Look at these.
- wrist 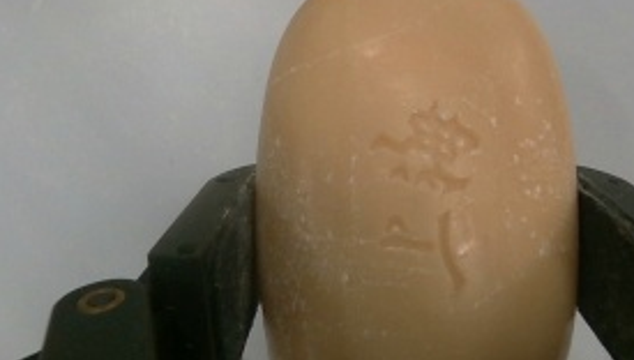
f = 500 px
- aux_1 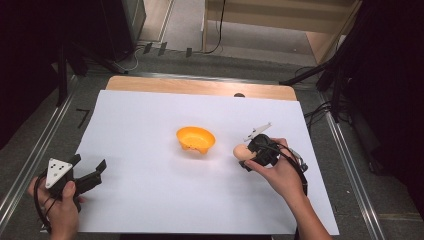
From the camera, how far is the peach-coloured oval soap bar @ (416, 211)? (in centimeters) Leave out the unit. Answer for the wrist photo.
6.9
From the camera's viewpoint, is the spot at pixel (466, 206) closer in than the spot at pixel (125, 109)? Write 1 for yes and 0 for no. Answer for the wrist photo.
1
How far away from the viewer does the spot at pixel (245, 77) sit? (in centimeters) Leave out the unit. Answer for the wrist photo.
15.6
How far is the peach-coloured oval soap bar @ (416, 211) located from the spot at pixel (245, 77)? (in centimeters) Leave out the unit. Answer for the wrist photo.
10.1
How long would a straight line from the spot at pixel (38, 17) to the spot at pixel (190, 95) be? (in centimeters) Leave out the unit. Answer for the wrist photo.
5.6
